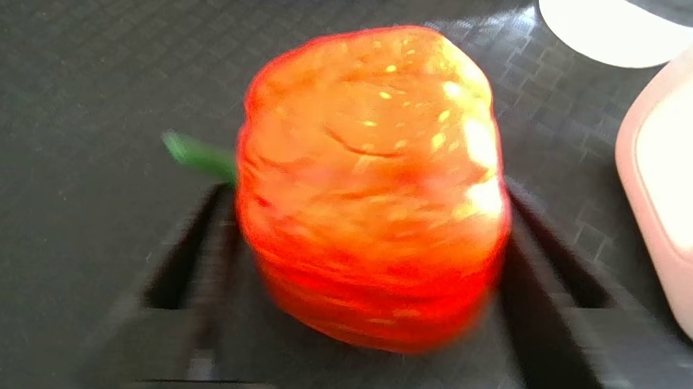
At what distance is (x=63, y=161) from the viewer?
15.4 centimetres

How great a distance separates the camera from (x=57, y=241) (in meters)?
0.141

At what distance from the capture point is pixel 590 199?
16.8 cm

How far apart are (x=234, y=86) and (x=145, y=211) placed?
0.202 feet

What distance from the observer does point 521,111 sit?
0.600ft

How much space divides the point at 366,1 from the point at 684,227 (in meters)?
0.152

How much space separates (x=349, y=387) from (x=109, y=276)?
0.084m

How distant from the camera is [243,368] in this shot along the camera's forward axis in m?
0.129

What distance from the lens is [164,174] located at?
156mm

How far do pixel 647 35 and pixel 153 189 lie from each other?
0.213m

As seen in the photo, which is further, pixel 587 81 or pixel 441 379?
pixel 587 81

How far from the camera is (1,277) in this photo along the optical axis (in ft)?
0.442

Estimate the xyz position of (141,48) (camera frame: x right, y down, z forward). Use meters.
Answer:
(-0.087, -0.062, 0.179)

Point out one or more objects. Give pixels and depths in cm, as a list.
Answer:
- dark patterned mat (63, 118): 16.1 cm
- pinkish-white container (689, 218): 13.9 cm

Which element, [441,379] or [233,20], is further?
[233,20]

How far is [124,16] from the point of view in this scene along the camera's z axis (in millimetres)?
185

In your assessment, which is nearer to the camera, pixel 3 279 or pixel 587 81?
pixel 3 279

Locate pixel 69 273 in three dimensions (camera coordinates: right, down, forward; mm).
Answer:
(-90, 26, 137)
